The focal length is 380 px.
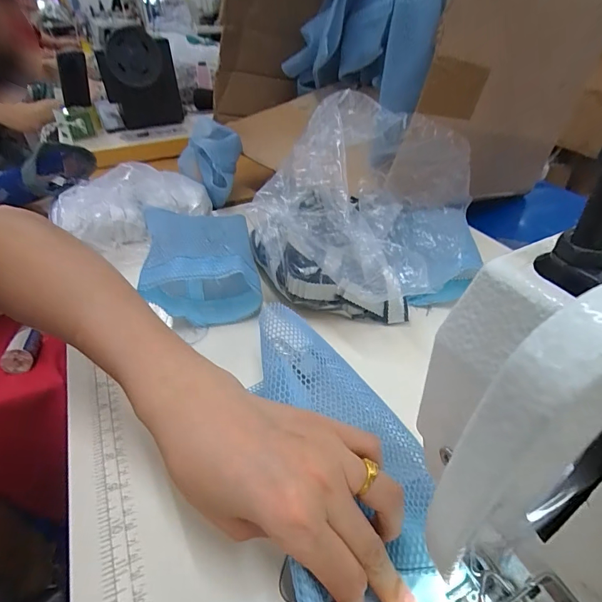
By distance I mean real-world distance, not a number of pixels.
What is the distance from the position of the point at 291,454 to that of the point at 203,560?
0.110m

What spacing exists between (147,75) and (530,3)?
2.475ft

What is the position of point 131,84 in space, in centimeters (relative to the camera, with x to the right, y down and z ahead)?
(-39.4, -50.3, 89.1)

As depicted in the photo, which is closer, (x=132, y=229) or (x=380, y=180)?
(x=380, y=180)

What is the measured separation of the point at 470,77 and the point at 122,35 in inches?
28.73

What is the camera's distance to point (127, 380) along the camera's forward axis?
0.697 feet

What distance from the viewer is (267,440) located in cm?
19.9

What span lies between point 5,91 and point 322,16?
0.951 meters

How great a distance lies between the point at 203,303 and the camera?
1.388ft

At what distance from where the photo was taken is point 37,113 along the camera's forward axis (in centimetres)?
103.5

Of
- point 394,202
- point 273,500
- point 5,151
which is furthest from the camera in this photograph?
point 5,151

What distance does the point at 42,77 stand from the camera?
1.102 metres

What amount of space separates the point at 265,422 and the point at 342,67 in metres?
0.567

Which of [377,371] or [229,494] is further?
[377,371]

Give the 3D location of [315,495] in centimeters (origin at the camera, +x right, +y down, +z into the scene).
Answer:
(0.7, 9.3, 18.3)

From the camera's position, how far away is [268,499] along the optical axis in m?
0.177

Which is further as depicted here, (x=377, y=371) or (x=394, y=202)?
(x=394, y=202)

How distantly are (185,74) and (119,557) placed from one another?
1295 mm

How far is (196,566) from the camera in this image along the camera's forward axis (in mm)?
237

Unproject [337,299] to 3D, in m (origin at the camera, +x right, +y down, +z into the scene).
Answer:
(0.037, -0.002, 0.384)

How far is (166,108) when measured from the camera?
955 mm

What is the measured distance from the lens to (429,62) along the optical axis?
1.278ft

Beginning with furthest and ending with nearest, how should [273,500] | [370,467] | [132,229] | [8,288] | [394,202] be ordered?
[132,229]
[394,202]
[8,288]
[370,467]
[273,500]
